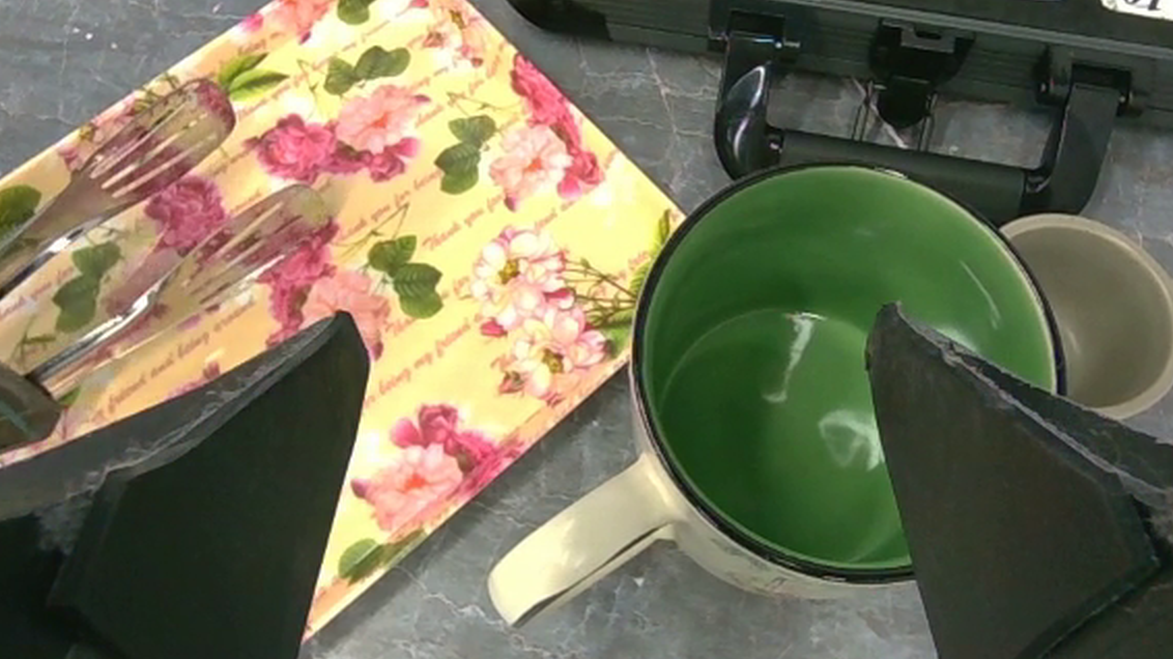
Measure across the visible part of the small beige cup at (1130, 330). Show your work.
Physical span ≈ 5.8 cm
Opposite edges: (1087, 219), (1158, 401)
Apparent span = √((1158 - 1087)² + (401 - 219)²) = 195 px
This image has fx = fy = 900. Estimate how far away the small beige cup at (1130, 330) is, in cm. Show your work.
Distance = focal length × physical span / apparent span = 900 × 5.8 / 195 = 26.8 cm
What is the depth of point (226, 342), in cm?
32.3
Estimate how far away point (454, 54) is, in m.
0.37
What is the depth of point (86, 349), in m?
0.32
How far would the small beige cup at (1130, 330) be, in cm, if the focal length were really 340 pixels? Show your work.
Distance = focal length × physical span / apparent span = 340 × 5.8 / 195 = 10.1 cm
